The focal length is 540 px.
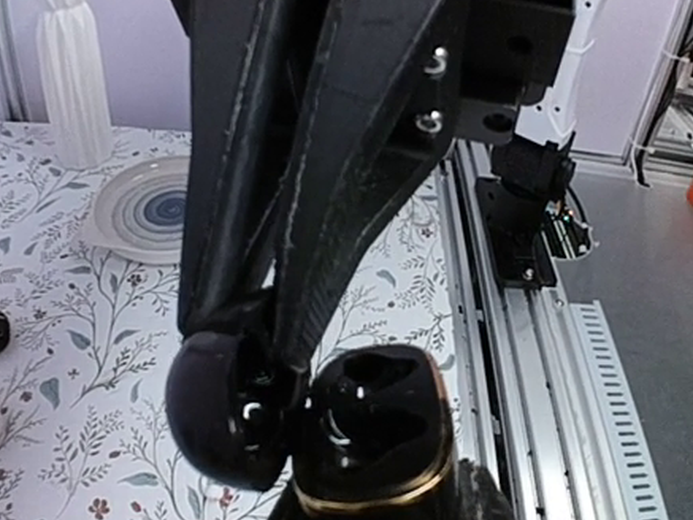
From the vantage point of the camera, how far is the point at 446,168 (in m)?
0.75

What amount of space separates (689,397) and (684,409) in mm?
20

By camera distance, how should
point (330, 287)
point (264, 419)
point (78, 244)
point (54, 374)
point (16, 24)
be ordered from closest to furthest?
point (264, 419), point (330, 287), point (54, 374), point (78, 244), point (16, 24)

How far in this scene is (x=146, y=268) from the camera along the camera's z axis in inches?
21.32

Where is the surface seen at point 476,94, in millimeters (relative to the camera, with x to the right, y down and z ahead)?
(32, -41, 126)

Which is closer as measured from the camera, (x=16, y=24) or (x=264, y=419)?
(x=264, y=419)

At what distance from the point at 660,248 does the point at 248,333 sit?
689 mm

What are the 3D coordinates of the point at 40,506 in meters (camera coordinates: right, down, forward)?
(-0.236, 0.192, 0.344)

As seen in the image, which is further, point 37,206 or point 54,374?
point 37,206

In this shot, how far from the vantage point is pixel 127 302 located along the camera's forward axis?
1.655 ft

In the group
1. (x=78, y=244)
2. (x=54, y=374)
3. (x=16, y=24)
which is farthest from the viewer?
(x=16, y=24)

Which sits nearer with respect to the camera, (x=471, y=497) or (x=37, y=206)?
(x=471, y=497)

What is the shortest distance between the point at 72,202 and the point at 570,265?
60.3 centimetres

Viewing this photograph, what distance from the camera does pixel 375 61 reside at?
0.08m

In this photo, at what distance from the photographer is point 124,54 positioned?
28.30 inches

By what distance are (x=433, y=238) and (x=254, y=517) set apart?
0.37m

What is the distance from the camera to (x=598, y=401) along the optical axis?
450 mm

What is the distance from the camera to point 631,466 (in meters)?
0.40

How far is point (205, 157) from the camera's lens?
0.09m

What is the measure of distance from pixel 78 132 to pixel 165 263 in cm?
24.0

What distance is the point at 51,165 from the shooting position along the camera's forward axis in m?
0.67

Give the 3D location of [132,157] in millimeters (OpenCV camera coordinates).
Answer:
(-294, -134, 691)

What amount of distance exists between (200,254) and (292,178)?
0.79 inches
